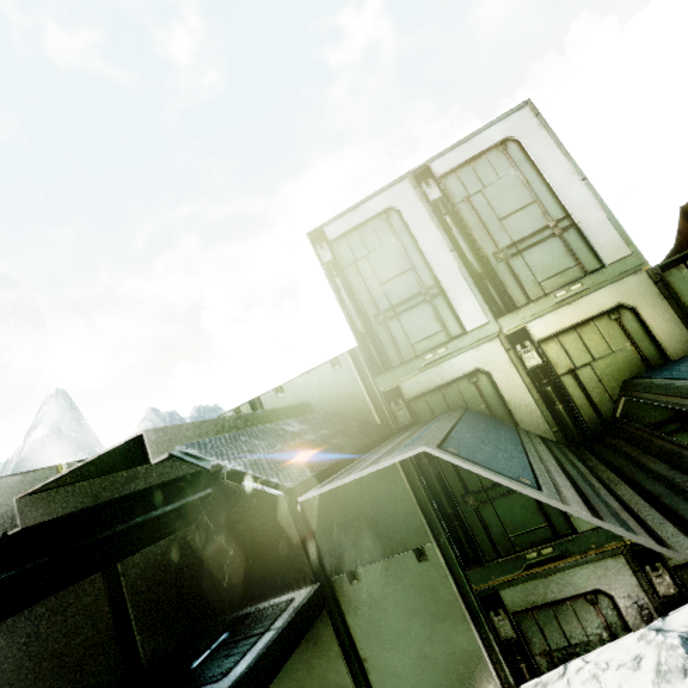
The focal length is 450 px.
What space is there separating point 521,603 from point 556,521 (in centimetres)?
105

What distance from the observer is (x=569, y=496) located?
2.86m

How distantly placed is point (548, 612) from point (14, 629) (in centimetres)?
572

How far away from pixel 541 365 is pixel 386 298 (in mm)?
2144

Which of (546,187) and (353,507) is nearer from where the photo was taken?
(546,187)

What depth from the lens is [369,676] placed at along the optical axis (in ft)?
20.7

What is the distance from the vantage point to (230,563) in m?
6.99

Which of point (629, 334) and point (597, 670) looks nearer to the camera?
point (597, 670)

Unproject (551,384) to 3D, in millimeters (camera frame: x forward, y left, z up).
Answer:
(5849, -2527, -461)

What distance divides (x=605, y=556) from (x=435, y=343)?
3009 mm

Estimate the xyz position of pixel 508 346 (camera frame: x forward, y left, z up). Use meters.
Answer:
(5.96, -2.08, 0.00)

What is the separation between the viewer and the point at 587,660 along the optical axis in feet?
17.5

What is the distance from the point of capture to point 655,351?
5.52 m

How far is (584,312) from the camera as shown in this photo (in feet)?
18.8

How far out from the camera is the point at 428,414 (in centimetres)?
625

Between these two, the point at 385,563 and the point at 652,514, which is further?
the point at 385,563

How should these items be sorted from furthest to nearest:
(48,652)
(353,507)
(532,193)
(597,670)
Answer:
(353,507) → (532,193) → (597,670) → (48,652)

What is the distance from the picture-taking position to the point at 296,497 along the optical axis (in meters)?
3.07

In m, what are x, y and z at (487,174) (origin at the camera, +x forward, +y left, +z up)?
(6.16, -1.96, 2.34)

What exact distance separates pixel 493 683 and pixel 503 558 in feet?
4.60

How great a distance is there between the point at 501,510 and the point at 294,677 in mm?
3720

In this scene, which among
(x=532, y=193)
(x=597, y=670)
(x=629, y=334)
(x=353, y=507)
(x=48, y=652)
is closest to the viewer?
(x=48, y=652)

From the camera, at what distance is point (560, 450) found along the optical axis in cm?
504
